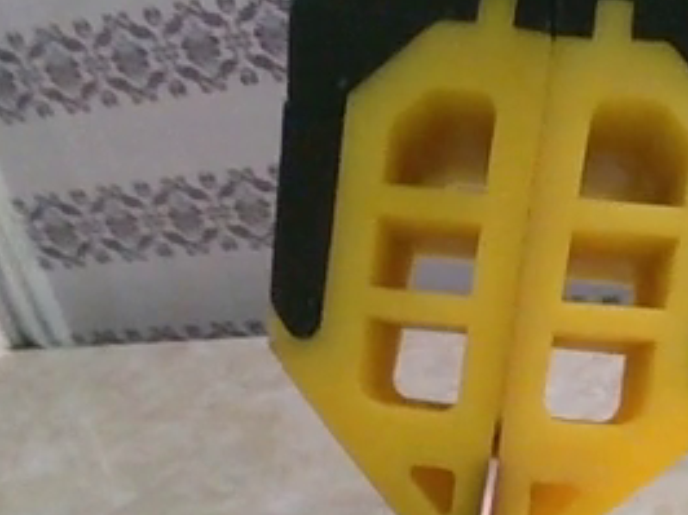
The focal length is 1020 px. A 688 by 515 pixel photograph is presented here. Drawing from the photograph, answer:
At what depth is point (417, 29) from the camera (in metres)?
0.100

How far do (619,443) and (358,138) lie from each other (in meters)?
0.042

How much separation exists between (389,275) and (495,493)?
0.086 feet

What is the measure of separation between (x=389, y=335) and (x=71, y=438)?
642 mm

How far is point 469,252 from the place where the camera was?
0.109m

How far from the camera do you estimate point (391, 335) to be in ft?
0.372

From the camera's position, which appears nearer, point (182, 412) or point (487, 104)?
point (487, 104)

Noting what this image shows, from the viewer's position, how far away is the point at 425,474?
11.2 cm

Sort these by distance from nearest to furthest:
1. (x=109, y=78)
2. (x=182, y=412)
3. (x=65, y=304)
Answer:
(x=182, y=412), (x=109, y=78), (x=65, y=304)

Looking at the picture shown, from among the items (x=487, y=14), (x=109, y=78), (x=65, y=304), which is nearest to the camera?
(x=487, y=14)

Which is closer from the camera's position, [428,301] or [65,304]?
[428,301]

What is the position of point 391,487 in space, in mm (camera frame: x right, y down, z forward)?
(5, 25, 111)

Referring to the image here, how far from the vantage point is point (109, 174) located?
2.758 ft

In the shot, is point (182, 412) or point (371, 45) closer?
point (371, 45)

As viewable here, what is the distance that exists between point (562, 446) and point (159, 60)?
0.710m

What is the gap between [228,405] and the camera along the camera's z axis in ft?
2.291

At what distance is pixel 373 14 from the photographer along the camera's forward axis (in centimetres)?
10.1

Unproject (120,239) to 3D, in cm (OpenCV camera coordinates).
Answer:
(-18.5, -1.5, 87.0)

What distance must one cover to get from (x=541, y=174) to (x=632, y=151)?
0.040 ft

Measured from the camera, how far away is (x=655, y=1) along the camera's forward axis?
9.4cm

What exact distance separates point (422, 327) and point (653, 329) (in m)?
0.024

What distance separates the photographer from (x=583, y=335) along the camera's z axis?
0.102m

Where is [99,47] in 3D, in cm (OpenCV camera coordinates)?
(-18.2, -15.7, 78.7)
